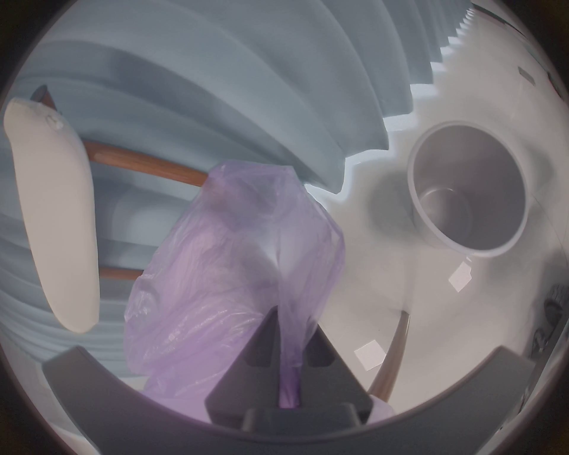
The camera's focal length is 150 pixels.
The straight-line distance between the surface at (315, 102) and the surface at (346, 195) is 35.9 cm.
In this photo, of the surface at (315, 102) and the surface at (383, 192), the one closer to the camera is the surface at (315, 102).
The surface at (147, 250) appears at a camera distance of 29.6 cm.
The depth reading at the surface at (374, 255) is 42.9 cm.
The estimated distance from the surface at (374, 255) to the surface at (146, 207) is 62.2 cm.
